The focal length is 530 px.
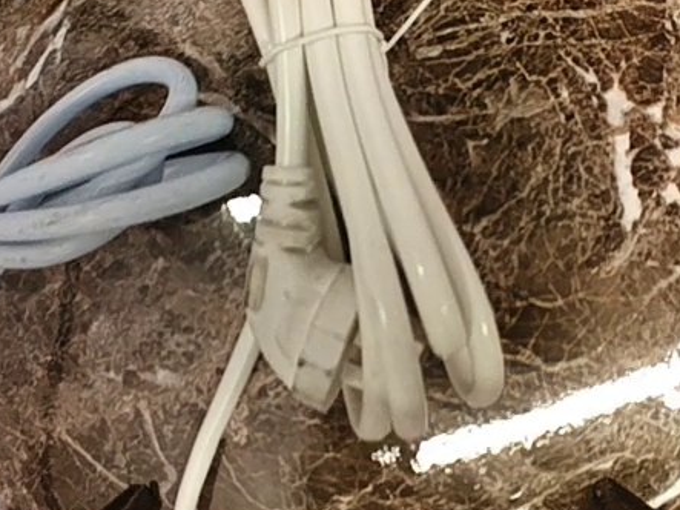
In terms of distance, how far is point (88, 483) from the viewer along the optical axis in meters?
0.178

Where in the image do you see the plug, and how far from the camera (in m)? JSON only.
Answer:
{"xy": [300, 315], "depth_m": 0.111}

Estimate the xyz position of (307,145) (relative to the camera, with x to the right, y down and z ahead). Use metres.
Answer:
(-0.007, -0.024, 0.113)

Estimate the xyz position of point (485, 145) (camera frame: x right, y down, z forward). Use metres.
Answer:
(0.038, -0.029, 0.132)

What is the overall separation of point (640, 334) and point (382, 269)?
85mm

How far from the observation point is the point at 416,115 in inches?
5.26

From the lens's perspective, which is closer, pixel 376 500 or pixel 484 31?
pixel 484 31

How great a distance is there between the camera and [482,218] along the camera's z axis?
0.135m

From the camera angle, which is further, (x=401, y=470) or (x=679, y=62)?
(x=401, y=470)

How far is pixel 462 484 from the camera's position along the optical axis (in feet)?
0.493

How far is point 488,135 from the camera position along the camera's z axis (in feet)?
0.430

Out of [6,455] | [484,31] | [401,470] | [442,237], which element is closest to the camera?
[442,237]

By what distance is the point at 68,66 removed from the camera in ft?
0.488

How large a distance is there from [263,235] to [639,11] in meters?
0.116

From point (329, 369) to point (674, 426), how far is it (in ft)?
0.371

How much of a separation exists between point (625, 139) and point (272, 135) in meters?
0.096

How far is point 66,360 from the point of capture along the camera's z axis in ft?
0.552

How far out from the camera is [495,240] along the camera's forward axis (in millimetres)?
136
